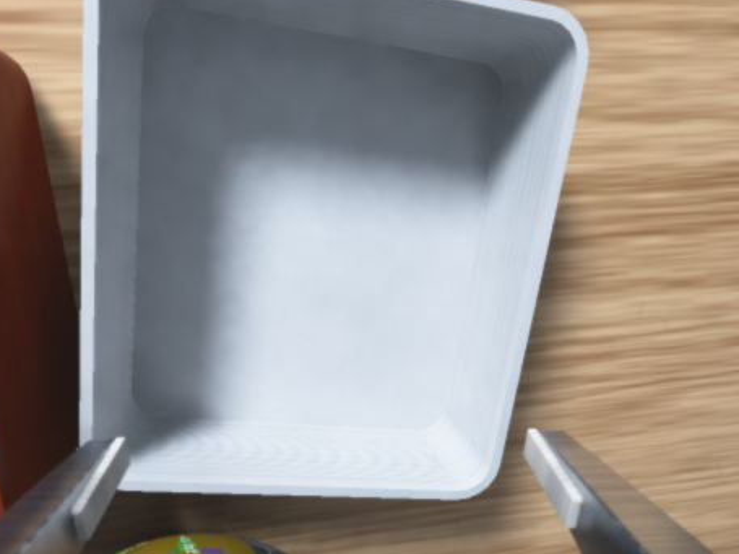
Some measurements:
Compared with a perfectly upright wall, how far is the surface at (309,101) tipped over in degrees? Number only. 90
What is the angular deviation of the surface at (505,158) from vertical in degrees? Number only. 0
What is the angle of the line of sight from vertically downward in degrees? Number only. 15
